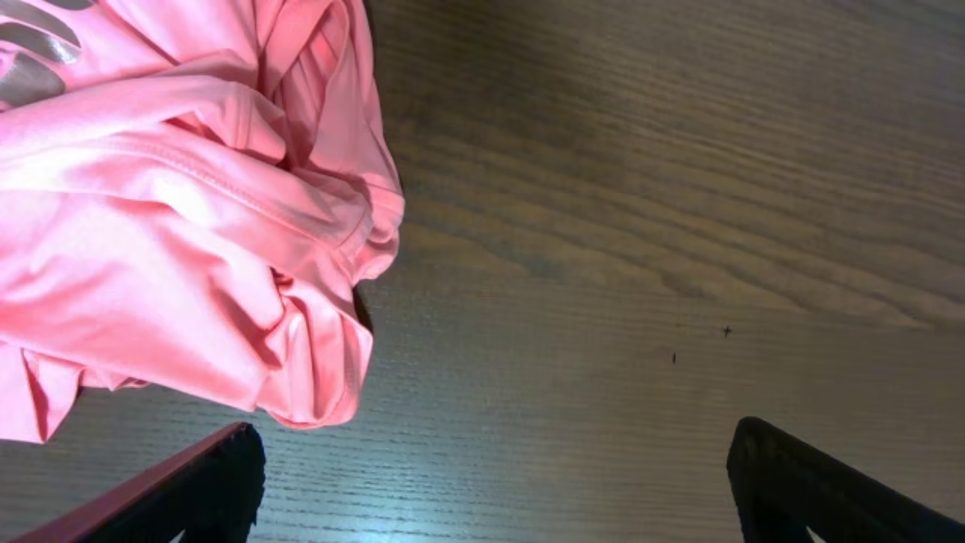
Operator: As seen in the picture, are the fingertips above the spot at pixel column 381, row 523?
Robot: Yes
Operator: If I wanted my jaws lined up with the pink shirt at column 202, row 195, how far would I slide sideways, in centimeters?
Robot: Left 10.3cm
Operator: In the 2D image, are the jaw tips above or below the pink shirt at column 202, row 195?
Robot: Below
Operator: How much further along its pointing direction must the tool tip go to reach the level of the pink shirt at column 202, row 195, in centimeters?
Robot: 10.1cm
